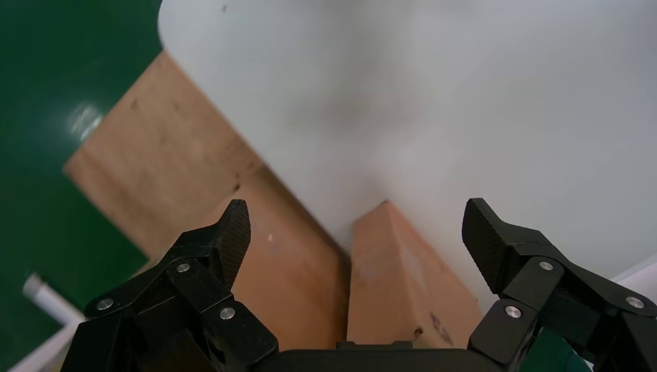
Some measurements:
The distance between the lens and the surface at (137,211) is 41.8in.
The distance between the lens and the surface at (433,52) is 13.3in.
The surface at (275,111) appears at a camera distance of 14.9in.
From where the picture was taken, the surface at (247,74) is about 14.4in away.
